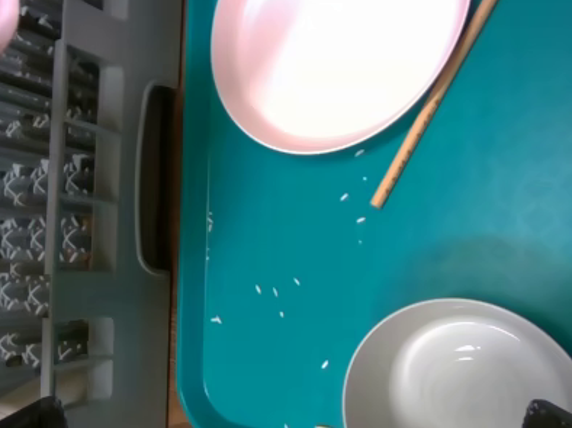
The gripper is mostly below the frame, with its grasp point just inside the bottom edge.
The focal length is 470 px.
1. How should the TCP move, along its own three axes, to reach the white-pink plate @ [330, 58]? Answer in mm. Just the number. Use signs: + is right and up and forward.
[24, 58, 273]
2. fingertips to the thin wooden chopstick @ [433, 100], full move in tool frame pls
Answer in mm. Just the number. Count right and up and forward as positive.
[82, 37, 221]
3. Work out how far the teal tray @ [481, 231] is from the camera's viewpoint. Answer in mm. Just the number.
267
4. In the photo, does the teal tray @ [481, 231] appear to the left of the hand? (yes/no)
No
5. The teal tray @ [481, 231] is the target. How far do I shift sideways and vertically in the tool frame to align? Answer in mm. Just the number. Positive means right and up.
[106, -29]
